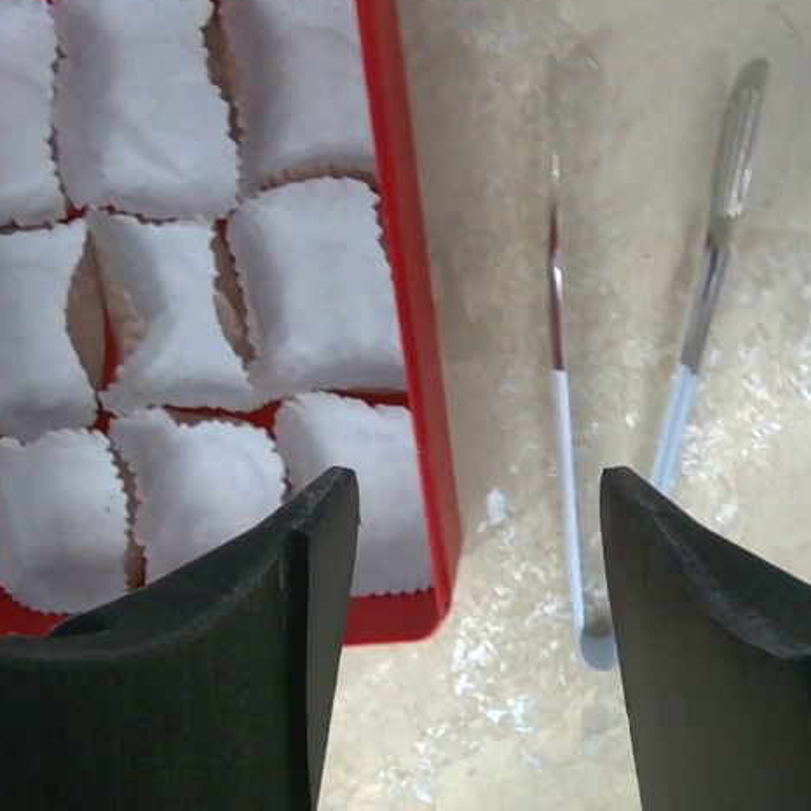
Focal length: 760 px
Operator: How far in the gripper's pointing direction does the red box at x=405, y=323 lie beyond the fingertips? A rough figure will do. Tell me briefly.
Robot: 10 centimetres more.
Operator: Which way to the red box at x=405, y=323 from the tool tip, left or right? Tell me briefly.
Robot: The red box at x=405, y=323? left.
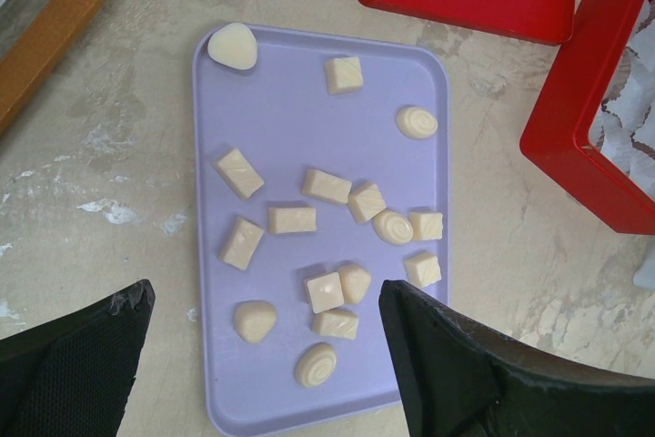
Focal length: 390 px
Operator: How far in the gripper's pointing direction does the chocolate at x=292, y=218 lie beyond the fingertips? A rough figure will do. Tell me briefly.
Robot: 12 centimetres more.
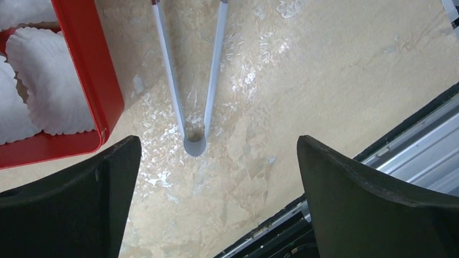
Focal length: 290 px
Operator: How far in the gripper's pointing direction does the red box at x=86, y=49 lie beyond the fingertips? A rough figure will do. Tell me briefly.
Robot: 6 centimetres more.
